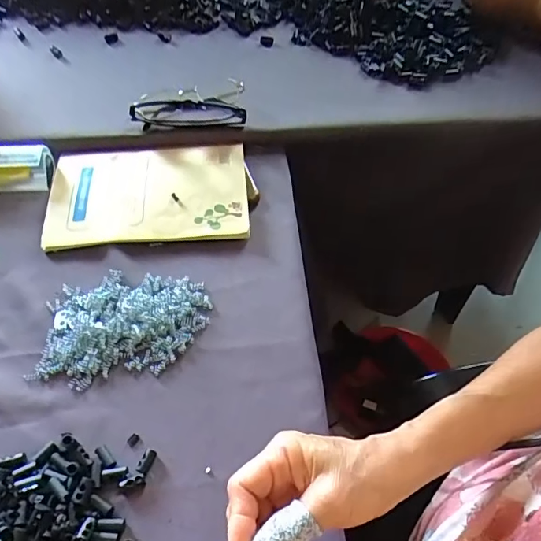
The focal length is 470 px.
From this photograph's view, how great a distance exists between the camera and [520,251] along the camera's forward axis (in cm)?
72.6

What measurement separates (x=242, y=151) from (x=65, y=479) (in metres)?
0.384

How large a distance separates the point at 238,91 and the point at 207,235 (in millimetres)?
209

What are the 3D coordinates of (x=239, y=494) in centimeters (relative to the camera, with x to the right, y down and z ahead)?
(-1.8, 13.0, 26.3)

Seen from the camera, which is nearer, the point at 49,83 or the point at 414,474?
the point at 414,474

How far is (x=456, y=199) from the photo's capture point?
638 mm

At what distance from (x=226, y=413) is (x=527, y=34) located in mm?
681

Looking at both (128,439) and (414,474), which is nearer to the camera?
(414,474)

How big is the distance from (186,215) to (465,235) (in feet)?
1.370

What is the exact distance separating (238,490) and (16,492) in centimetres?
17.9

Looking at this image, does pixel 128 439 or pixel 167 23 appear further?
pixel 167 23

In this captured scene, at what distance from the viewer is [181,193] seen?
0.514 meters

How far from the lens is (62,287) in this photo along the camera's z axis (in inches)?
17.91

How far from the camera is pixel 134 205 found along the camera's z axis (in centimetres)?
50.1

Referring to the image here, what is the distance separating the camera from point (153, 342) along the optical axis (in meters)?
0.412

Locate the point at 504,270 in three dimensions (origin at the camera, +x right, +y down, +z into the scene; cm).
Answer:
(37.0, 0.2, 74.4)

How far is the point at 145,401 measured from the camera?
384mm

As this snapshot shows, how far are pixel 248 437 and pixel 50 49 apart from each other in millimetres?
614

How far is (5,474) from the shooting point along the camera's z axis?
339mm

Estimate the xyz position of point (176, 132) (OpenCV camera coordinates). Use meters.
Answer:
(-0.111, -0.160, 0.579)

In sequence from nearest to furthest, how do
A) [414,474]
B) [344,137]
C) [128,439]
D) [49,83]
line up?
[414,474]
[128,439]
[344,137]
[49,83]

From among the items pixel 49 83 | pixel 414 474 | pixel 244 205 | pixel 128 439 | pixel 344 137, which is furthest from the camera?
pixel 49 83

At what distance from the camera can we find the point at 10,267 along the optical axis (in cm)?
47.5
